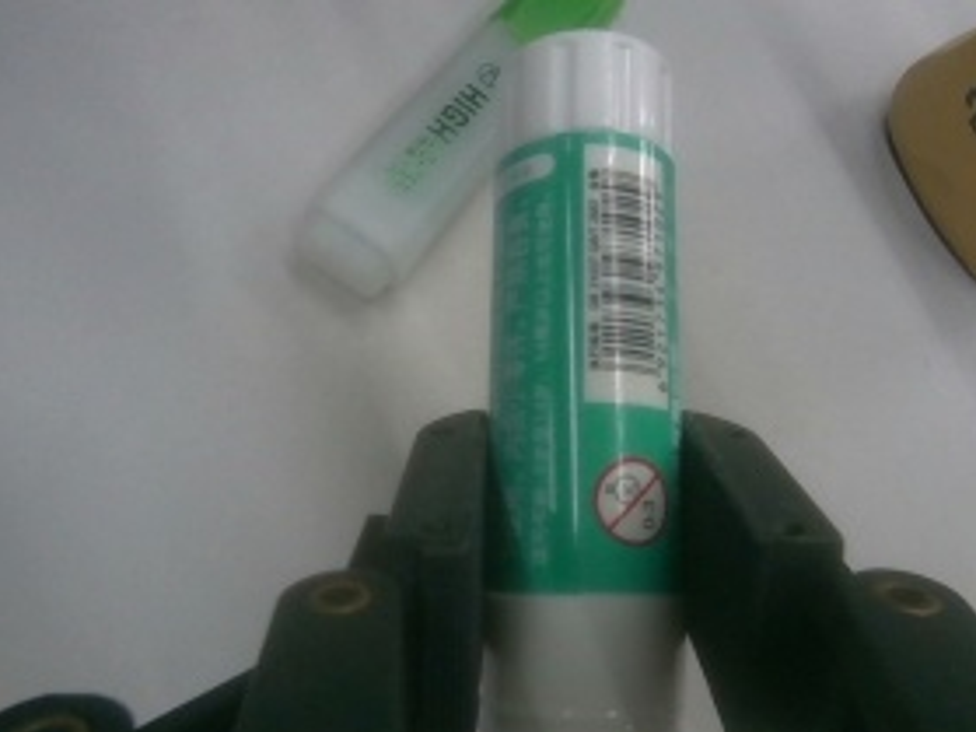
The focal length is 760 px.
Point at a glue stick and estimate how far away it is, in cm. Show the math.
Position in the image: (582, 604)
Edge pixels: (493, 432), (675, 436)
Span in the image = √((675 − 493)² + (436 − 432)²) = 182 px
True span ≈ 1.9 cm
Distance from the camera = focal length × true span ÷ span in the image = 760 × 1.9 ÷ 182 = 7.9 cm
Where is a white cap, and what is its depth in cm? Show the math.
Position in the image: (589, 75)
Edge pixels: (512, 91), (669, 91)
Span in the image = 669 − 512 = 157 px
True span ≈ 1.8 cm
Distance from the camera = focal length × true span ÷ span in the image = 760 × 1.8 ÷ 157 = 8.7 cm
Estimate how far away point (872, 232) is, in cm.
22.4
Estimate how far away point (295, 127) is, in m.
0.179
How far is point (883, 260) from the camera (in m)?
0.222
